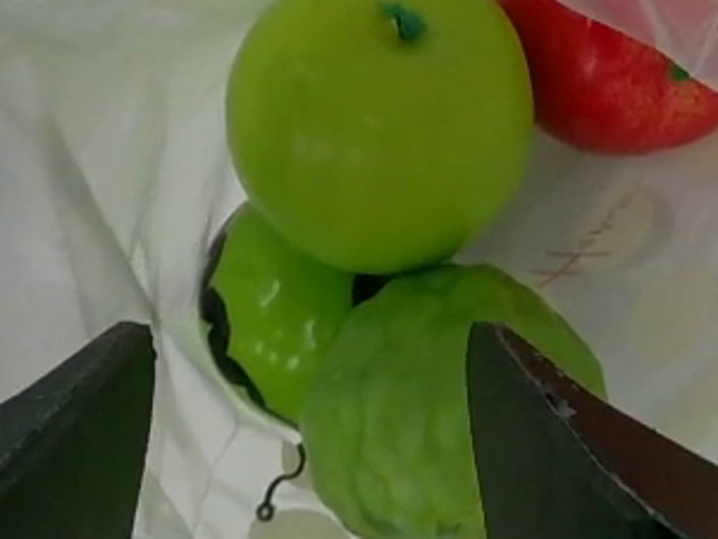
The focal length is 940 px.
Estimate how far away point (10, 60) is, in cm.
43.0
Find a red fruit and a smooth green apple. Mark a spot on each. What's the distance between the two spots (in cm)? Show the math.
Red fruit: at (607, 75), depth: about 27.0 cm
Smooth green apple: at (380, 110), depth: about 22.9 cm
Difference across the image: about 6.9 cm
Depth difference = 27.0 - 22.9 = 4.1 cm
Straight-line distance = sqrt(difference across the image^2 + depth difference^2) = sqrt(6.9^2 + 4.1^2) = 8.0 cm
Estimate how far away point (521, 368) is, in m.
0.12
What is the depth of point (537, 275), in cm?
32.1
